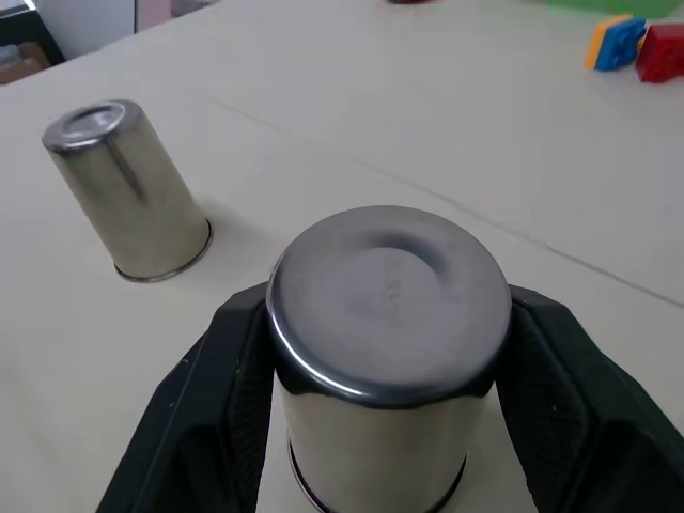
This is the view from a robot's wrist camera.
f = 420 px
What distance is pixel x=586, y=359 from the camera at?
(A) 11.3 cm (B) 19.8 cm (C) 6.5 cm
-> C
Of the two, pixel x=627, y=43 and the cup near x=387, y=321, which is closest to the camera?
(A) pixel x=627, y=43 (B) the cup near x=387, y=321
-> B
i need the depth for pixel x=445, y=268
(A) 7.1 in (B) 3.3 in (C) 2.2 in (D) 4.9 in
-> B
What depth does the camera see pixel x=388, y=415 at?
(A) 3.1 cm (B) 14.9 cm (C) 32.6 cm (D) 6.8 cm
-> D
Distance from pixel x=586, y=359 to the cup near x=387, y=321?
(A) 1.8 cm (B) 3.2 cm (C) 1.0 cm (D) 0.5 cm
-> B
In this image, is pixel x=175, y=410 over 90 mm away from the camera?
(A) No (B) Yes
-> A
